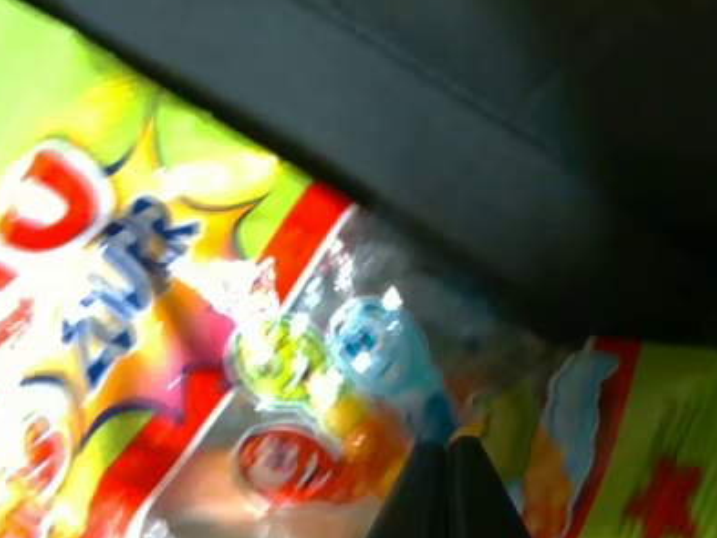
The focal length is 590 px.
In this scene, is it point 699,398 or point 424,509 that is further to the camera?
point 699,398

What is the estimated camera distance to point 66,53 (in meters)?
0.12

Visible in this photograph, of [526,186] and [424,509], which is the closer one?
[424,509]

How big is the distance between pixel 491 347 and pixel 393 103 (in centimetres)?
5.5

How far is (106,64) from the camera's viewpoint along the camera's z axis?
11.7cm

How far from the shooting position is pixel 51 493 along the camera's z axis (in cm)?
11.1

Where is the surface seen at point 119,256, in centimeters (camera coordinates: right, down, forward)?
(-4.2, -0.2, 11.3)

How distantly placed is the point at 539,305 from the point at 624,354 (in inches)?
0.80

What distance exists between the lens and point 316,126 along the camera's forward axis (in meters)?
0.12

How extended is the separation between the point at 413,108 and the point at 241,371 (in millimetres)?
63

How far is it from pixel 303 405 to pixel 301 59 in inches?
2.73

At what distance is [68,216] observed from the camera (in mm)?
113

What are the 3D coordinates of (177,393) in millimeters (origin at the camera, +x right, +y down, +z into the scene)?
(-32, 22, 112)

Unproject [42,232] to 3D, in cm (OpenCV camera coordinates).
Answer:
(-5.5, -0.7, 11.3)

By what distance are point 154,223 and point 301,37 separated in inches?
1.87

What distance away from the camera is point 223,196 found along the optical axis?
0.12 m

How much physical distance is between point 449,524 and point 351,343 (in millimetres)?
49

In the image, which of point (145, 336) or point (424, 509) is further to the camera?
point (145, 336)

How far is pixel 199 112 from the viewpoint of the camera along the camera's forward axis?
119mm

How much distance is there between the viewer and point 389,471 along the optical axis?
114 millimetres

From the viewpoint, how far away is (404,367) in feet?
0.37
